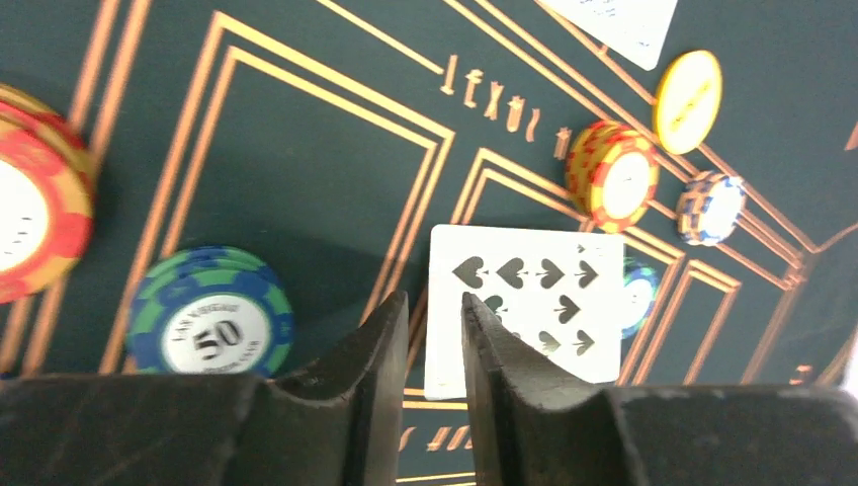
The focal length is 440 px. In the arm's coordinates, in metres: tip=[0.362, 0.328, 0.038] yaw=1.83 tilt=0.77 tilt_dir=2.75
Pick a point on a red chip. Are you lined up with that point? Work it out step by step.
Red chip: at (30, 218)
Spot straight below the gripper: (423, 321)
Error right in the picture ≈ -0.094 m
Error up in the picture ≈ 0.046 m
Picture right, in the arm's axes = (cos(yaw), sin(yaw)) = (cos(1.83), sin(1.83)) = (-0.256, 0.967)
Picture up, in the arm's axes = (-sin(yaw), cos(yaw)) = (-0.967, -0.256)
Move = error right · picture right + error up · picture up = -0.094 · (-0.256, 0.967) + 0.046 · (-0.967, -0.256) = (-0.020, -0.103) m
Goal = tip + move = (0.362, 0.328) + (-0.020, -0.103) = (0.342, 0.225) m
Distance to move = √((-0.020)² + (-0.103)²) = 0.105 m
Lined up (within 0.02 m)? 0.105 ≥ 0.02, so no
